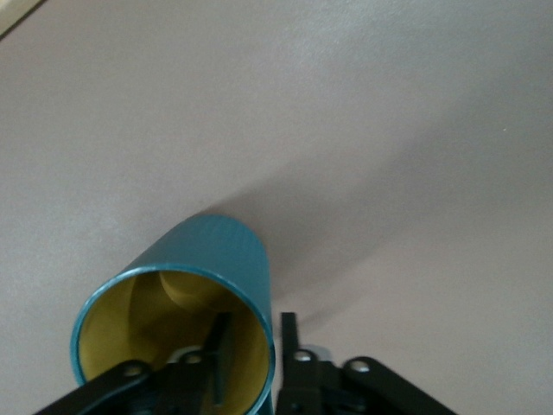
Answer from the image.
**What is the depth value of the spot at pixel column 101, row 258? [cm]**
22.2

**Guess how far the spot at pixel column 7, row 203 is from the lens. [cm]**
21.3

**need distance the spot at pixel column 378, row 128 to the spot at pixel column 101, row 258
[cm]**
20.0

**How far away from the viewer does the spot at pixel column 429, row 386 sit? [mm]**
246

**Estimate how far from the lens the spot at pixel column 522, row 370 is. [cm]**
24.5

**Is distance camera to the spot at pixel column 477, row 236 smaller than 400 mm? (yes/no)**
yes

